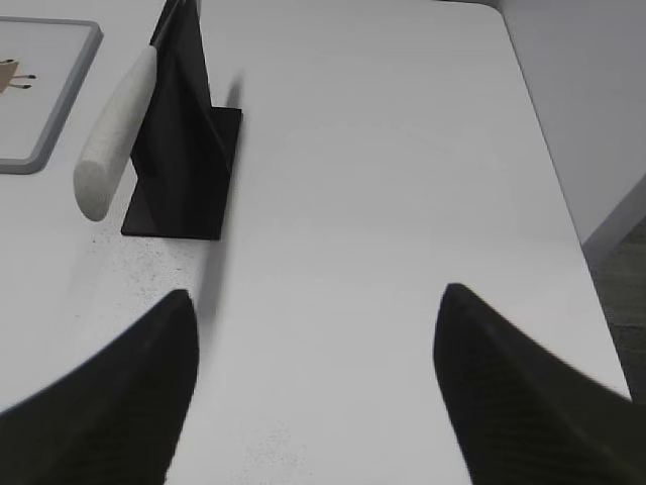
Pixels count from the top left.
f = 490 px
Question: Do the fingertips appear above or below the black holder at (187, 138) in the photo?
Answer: In the photo, the fingertips are below the black holder at (187, 138).

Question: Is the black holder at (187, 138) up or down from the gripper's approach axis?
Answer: For pointing at the black holder at (187, 138), the required vertical shift in the gripper's own frame is down.

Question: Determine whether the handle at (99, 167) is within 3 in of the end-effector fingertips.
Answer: No.

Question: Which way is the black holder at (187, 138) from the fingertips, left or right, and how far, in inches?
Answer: Roughly 3.9 in left for the black holder at (187, 138).

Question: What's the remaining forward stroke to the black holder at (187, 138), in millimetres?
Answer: Around 286 mm forward.

